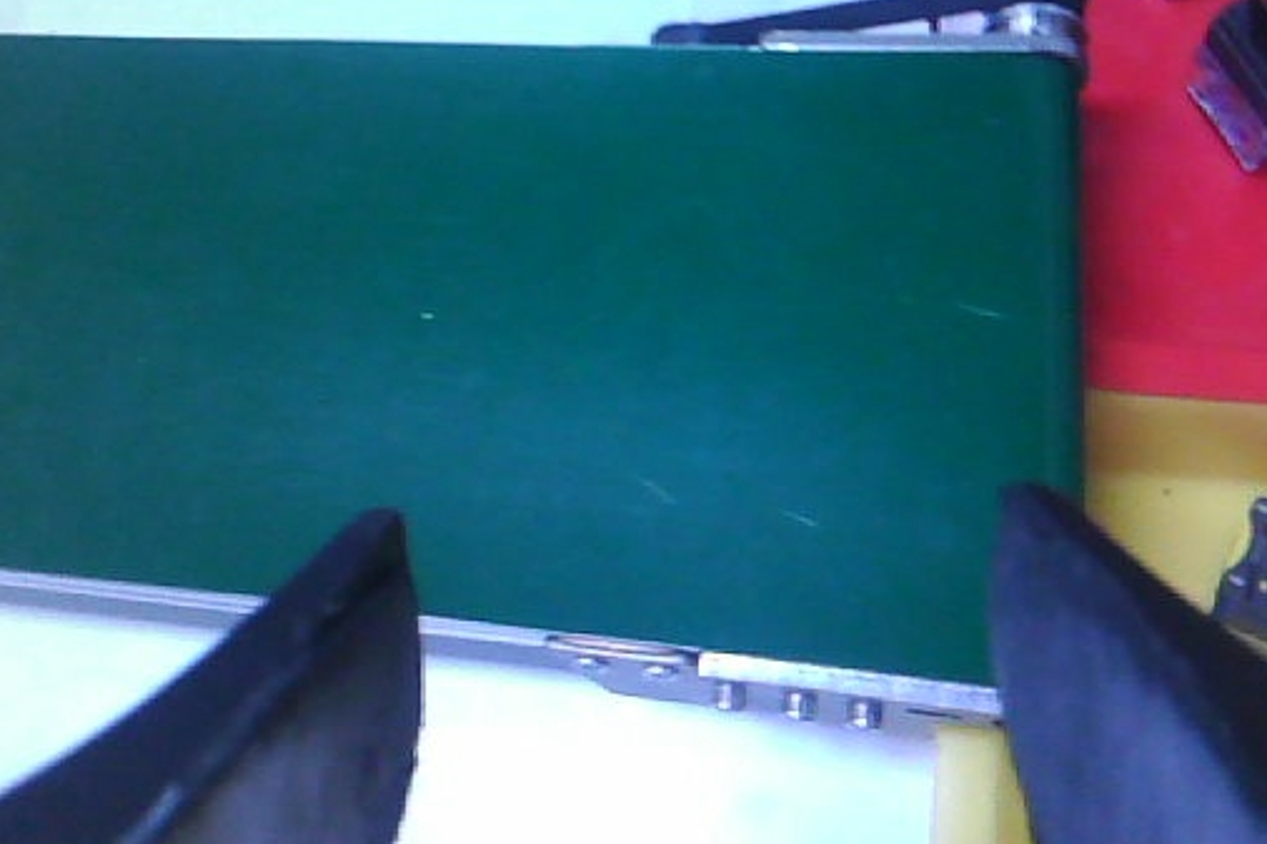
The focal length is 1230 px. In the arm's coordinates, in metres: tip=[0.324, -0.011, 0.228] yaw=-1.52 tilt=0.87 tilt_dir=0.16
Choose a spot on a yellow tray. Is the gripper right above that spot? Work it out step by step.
Yellow tray: pixel (1153, 452)
Going straight down, the gripper lands at: (840, 811)
Gap right in the image ≈ 0.087 m
Gap up in the image ≈ 0.082 m
Image right, in the arm's axes = (cos(yaw), sin(yaw)) = (cos(-1.52), sin(-1.52)) = (0.051, -0.999)
Image up, in the arm's axes = (-sin(yaw), cos(yaw)) = (0.999, 0.051)
Move = gap right × image right + gap up × image up = 0.087 × (0.051, -0.999) + 0.082 × (0.999, 0.051) = (0.086, -0.083) m
Goal = tip + move = (0.324, -0.011) + (0.086, -0.083) = (0.410, -0.094) m
Length of the move = √(0.086² + (-0.083)²) = 0.120 m
Lined up (within 0.02 m)? 0.120 ≥ 0.02, so no
